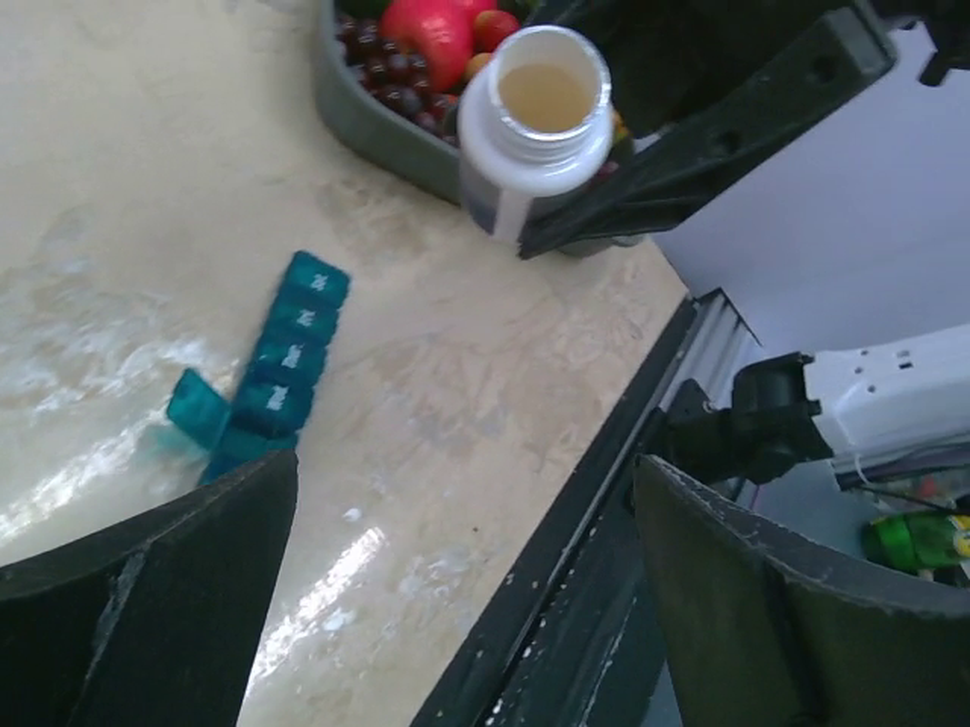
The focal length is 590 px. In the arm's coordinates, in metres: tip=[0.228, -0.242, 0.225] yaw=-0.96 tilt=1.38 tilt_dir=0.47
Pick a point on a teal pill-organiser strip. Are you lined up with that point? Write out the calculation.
Teal pill-organiser strip: pixel (267, 412)
Where the gripper would land if it went straight down: (229, 578)
Error right in the picture ≈ -0.003 m
Error up in the picture ≈ 0.083 m
Picture right, in the arm's axes = (cos(yaw), sin(yaw)) = (cos(-0.96), sin(-0.96)) = (0.574, -0.819)
Picture up, in the arm's axes = (-sin(yaw), cos(yaw)) = (0.819, 0.574)
Move = error right * picture right + error up * picture up = -0.003 * (0.574, -0.819) + 0.083 * (0.819, 0.574) = (0.066, 0.050) m
New position = tip + move = (0.228, -0.242) + (0.066, 0.050) = (0.294, -0.192) m
Length of the move = sqrt(0.066^2 + 0.050^2) = 0.083 m
Lined up (within 0.02 m)? 0.083 >= 0.02, so no
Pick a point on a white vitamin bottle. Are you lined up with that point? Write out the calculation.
White vitamin bottle: pixel (534, 112)
Where the gripper would land if it went straight down: (229, 578)
Error right in the picture ≈ 0.005 m
Error up in the picture ≈ 0.109 m
Picture right, in the arm's axes = (cos(yaw), sin(yaw)) = (cos(-0.96), sin(-0.96)) = (0.574, -0.819)
Picture up, in the arm's axes = (-sin(yaw), cos(yaw)) = (0.819, 0.574)
Move = error right * picture right + error up * picture up = 0.005 * (0.574, -0.819) + 0.109 * (0.819, 0.574) = (0.092, 0.058) m
New position = tip + move = (0.228, -0.242) + (0.092, 0.058) = (0.320, -0.184) m
Length of the move = sqrt(0.092^2 + 0.058^2) = 0.109 m
Lined up (within 0.02 m)? 0.109 >= 0.02, so no
